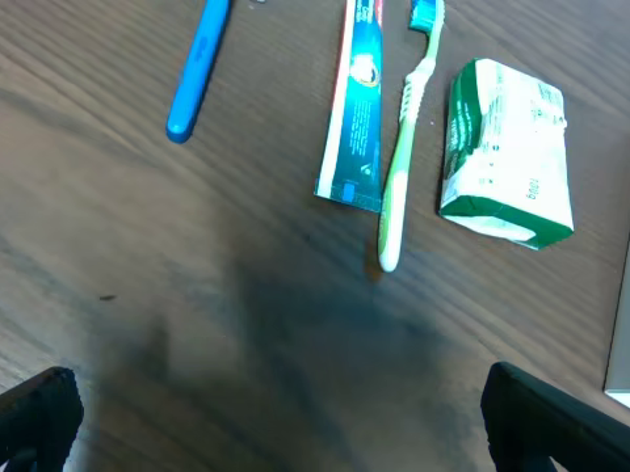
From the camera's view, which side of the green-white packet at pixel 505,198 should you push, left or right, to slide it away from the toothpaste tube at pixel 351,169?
Left.

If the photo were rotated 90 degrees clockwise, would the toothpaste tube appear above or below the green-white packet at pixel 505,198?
Above.

